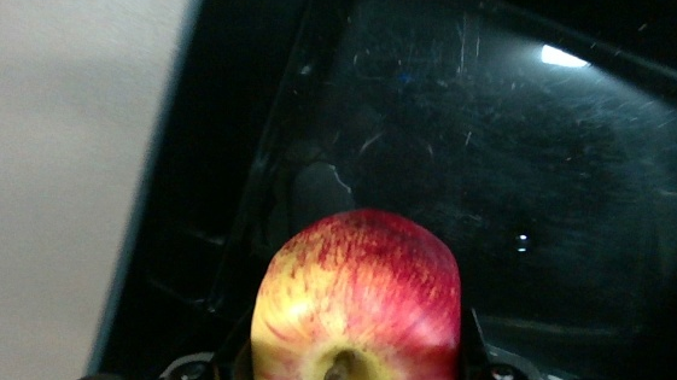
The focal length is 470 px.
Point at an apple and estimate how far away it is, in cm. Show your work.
Location: (357, 338)
Opposite edges: (251, 330), (459, 330)
Span in the image = 459 - 251 = 208 px
Real span: about 5.8 cm
Depth = focal length * real span / span in the image = 470 * 5.8 / 208 = 13.1 cm
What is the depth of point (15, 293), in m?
0.28
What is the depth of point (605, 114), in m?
0.24
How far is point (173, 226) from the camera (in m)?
0.18
